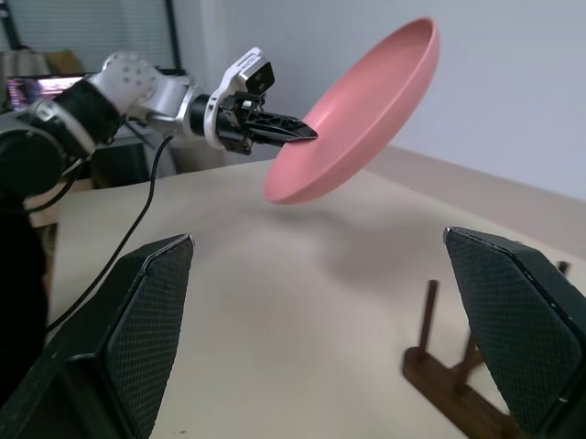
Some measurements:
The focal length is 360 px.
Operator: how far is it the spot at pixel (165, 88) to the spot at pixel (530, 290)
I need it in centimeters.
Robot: approximately 44.9 cm
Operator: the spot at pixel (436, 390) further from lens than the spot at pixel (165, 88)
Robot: nope
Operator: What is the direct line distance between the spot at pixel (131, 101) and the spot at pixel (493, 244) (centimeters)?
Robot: approximately 42.3 cm
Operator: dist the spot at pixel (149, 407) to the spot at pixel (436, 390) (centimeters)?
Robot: approximately 25.7 cm
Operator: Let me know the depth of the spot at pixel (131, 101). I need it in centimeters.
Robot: approximately 41.0 cm
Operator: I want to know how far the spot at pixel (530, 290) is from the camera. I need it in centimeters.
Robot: approximately 6.7 cm
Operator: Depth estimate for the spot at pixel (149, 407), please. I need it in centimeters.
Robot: approximately 6.9 cm
